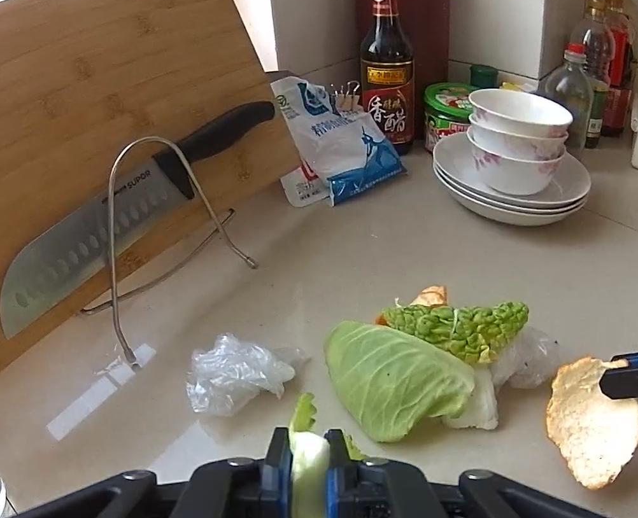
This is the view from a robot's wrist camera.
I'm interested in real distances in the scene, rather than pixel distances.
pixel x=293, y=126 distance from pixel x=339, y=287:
19.5 centimeters
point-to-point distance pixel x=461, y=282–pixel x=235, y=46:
30.9 centimeters
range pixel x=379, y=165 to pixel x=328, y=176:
6.5 centimeters
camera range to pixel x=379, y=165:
53.9 centimeters
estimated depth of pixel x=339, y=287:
41.0 centimeters
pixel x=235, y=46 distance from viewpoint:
42.9 centimeters
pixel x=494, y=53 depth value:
61.5 centimeters
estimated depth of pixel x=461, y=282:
40.9 centimeters
